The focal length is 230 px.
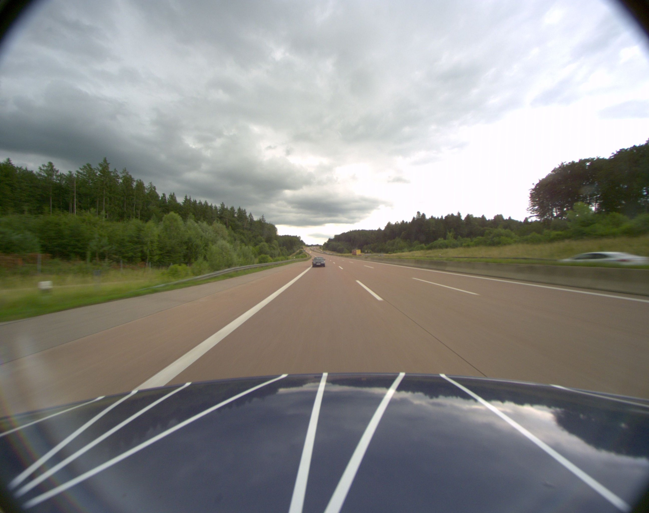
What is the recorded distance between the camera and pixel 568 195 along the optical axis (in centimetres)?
7923

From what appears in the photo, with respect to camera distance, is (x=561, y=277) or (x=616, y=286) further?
(x=561, y=277)

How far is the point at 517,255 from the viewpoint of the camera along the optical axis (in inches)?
1517

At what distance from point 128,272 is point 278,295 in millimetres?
33065

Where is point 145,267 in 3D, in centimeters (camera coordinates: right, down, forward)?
(-2932, 137, 3697)

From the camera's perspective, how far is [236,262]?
28.4m

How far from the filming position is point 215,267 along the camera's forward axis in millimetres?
24704

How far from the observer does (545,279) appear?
412 inches

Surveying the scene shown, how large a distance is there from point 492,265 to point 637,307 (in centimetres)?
788

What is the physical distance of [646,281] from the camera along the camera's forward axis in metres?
7.17

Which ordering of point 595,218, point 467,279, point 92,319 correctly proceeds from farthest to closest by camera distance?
point 595,218 → point 467,279 → point 92,319

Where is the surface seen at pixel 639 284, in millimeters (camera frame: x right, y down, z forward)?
(10062, 805, 7310)

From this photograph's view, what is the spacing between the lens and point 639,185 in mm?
60485

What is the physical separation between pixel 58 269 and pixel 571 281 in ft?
129

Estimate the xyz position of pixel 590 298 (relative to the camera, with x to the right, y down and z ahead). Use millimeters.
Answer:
(8776, 1321, 7565)

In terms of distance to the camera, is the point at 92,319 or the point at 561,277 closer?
the point at 92,319

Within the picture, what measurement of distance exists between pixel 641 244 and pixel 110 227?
239 ft

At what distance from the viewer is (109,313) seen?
738cm

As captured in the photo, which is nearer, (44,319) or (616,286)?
(44,319)

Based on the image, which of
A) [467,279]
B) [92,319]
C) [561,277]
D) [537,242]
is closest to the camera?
[92,319]

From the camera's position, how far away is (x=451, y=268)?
18394mm

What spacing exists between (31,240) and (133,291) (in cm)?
2571

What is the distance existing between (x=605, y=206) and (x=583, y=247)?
6241cm
